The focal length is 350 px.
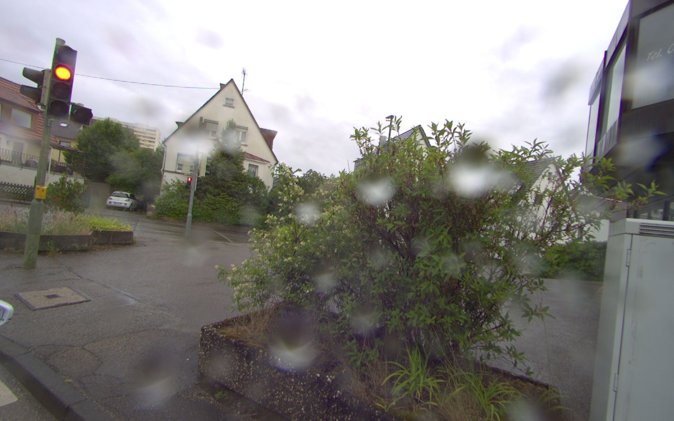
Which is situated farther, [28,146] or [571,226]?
[28,146]

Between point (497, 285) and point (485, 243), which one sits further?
point (497, 285)

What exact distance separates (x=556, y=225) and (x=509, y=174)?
56 cm

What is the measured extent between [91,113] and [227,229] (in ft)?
60.9

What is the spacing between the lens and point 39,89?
5.47 metres

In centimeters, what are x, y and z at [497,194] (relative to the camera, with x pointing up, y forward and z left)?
(14, 204, -94)

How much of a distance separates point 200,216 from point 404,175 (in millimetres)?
23880

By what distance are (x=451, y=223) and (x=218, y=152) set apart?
80.9ft

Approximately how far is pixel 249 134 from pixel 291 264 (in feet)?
69.6

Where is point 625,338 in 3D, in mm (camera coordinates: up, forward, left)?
(-1713, 5225, -4322)

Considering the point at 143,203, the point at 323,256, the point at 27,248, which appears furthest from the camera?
the point at 143,203

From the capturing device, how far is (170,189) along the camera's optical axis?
26184 mm

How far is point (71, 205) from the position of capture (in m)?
7.91

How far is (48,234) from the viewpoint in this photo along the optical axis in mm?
6777

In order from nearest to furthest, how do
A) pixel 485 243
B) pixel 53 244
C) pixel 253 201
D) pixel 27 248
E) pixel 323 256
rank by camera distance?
pixel 485 243 < pixel 323 256 < pixel 27 248 < pixel 53 244 < pixel 253 201

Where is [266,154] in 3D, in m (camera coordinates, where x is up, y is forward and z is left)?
(5.12, 28.22, 5.83)

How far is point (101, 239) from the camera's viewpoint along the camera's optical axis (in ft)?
26.3

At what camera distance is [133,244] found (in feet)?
29.4

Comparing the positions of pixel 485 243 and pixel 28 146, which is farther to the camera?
pixel 28 146

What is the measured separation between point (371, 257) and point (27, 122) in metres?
37.0

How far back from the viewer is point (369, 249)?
8.54 feet

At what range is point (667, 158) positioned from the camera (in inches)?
291

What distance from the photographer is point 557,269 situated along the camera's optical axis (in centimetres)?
222
